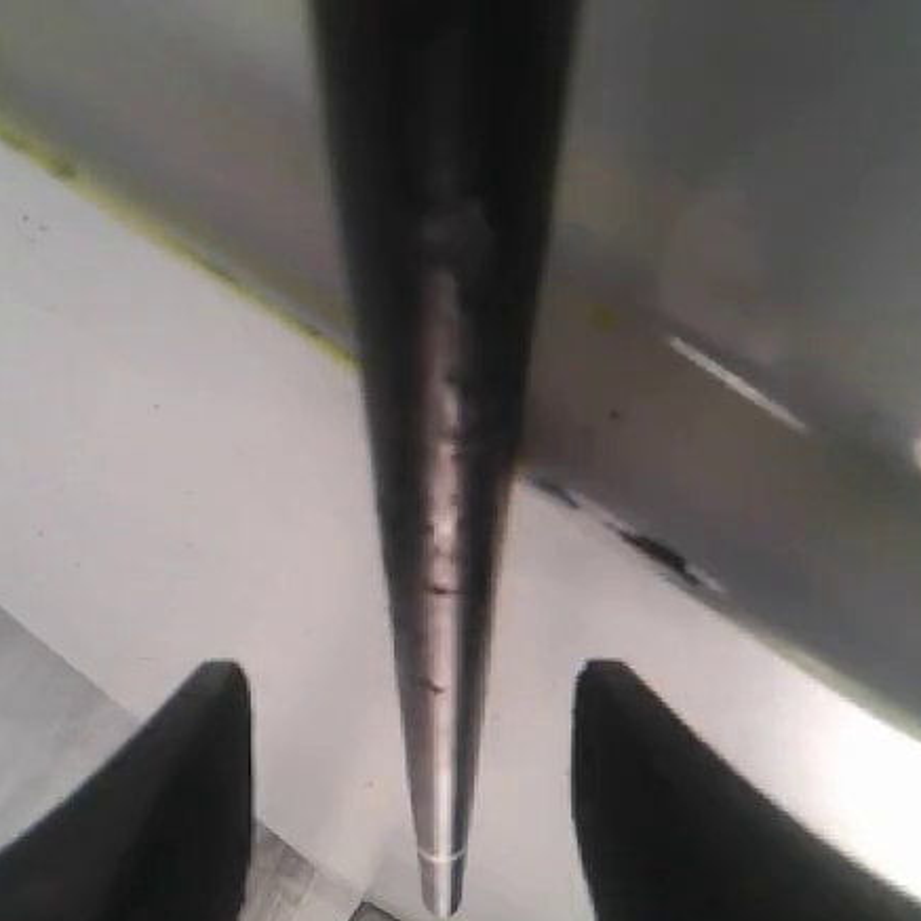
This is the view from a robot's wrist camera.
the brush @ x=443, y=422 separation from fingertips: 49 mm
